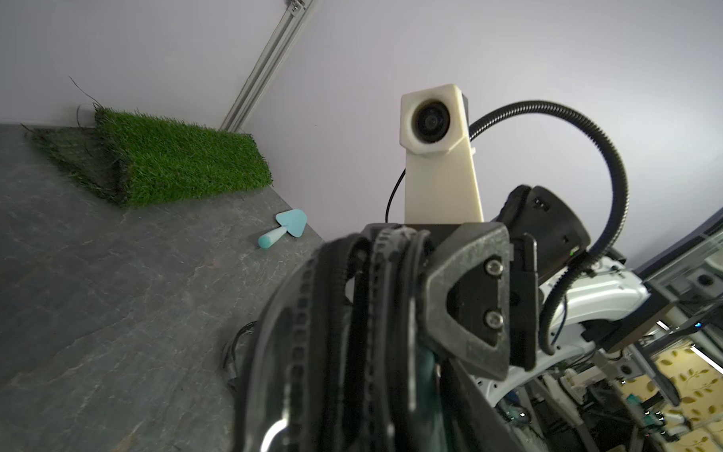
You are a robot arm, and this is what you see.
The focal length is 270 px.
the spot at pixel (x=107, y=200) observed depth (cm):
40.3
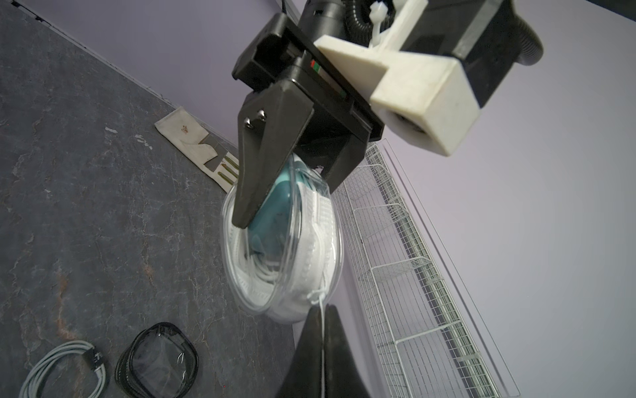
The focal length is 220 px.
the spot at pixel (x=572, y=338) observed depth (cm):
33.3
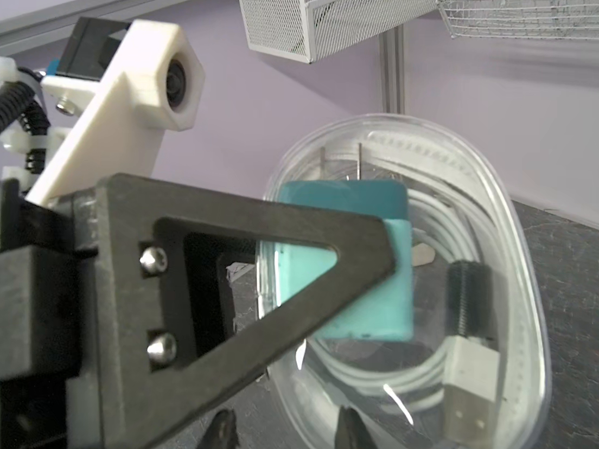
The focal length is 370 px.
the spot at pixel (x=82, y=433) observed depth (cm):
8.0
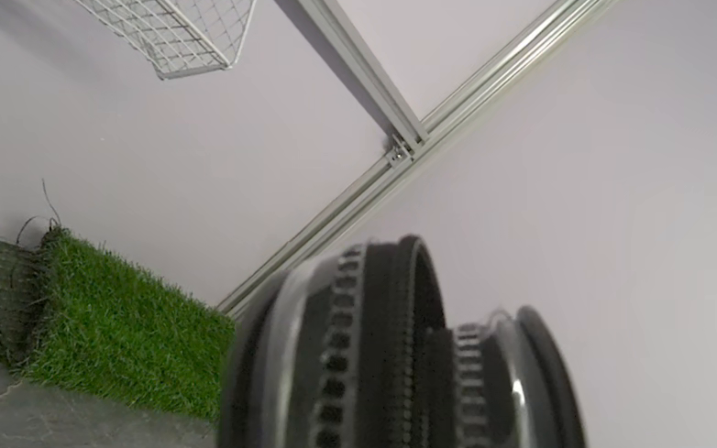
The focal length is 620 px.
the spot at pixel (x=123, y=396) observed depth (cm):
61.1
